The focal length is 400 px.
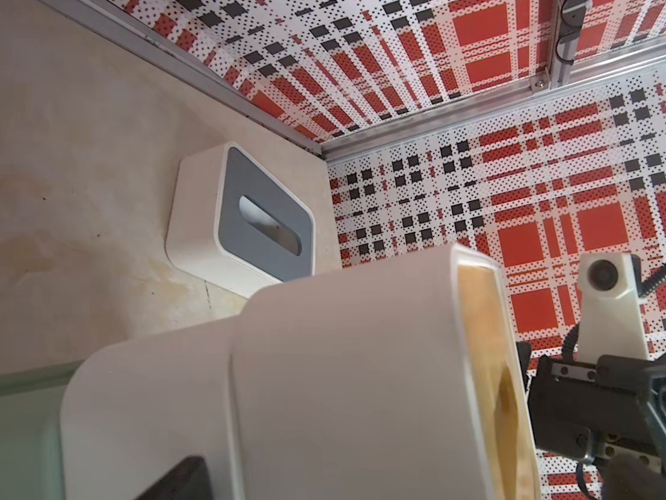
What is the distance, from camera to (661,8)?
507mm

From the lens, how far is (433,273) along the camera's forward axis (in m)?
0.089

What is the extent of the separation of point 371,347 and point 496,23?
1.887 feet

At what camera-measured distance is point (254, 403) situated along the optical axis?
0.337 ft

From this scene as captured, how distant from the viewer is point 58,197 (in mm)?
355

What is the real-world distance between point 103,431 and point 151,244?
0.319 meters

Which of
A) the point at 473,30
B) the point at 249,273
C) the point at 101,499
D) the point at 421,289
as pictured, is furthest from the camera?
the point at 473,30

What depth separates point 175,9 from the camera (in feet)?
1.611

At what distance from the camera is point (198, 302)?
0.456 metres

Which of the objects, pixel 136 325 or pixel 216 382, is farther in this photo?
pixel 136 325

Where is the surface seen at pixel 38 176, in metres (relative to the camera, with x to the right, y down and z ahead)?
(-0.213, -0.051, 0.346)

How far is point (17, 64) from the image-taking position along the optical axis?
1.144 feet

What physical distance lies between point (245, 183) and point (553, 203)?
53.0 centimetres

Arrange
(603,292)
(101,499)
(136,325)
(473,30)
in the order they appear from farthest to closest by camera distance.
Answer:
(473,30), (136,325), (603,292), (101,499)

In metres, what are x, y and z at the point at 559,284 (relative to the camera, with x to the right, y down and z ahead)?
(0.403, 0.058, 0.661)

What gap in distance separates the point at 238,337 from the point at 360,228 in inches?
28.87

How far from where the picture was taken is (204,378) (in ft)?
0.364

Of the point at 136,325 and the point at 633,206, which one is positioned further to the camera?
the point at 633,206

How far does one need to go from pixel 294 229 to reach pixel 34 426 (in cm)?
41.1

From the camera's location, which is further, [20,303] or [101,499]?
[20,303]

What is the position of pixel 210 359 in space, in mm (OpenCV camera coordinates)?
(-30, 27, 113)

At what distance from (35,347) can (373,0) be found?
456mm

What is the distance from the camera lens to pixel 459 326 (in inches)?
3.24
